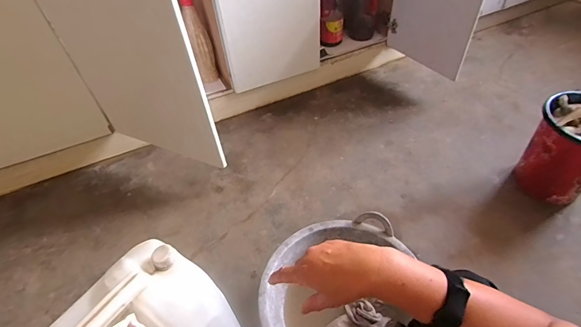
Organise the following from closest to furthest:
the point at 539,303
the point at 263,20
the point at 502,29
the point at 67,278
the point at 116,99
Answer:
the point at 539,303 → the point at 67,278 → the point at 116,99 → the point at 263,20 → the point at 502,29

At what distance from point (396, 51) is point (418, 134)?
1.426 ft

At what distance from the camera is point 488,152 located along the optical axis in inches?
48.21

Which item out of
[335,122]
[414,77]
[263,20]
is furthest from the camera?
[414,77]

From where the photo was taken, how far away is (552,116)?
3.130 ft

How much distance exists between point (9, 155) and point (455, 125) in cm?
149.0

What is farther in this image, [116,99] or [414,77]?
[414,77]

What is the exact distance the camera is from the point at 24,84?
1.02m

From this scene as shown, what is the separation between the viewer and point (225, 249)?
3.157ft

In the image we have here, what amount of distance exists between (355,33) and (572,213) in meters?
1.10

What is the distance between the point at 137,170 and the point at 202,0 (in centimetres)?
60.6

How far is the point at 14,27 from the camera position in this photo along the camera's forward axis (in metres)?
0.93

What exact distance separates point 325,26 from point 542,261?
1.12m

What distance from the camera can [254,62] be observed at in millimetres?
1259

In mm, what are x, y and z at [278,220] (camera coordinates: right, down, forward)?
(-35, 175, 1032)

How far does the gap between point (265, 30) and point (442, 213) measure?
857mm

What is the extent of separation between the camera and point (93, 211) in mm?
1088

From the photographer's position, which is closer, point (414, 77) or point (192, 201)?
point (192, 201)

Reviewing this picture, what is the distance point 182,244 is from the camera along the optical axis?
986 mm

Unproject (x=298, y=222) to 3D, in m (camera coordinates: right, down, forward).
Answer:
(0.028, 0.179, 1.024)

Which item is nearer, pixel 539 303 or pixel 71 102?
pixel 539 303

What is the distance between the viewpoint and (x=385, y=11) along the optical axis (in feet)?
4.65

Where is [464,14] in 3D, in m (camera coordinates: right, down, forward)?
(0.616, -0.524, 1.166)
